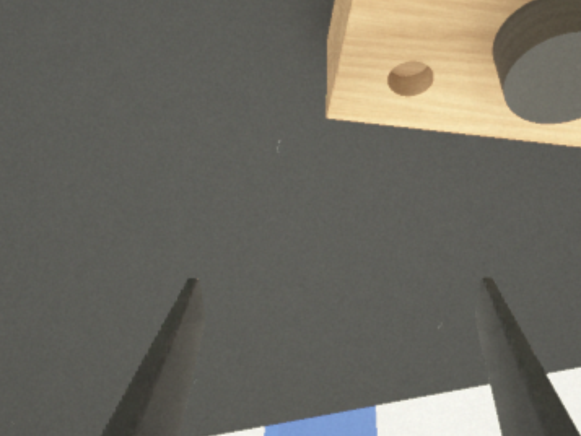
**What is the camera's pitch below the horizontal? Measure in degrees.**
35°

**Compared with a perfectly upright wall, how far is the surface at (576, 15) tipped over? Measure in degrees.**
0°

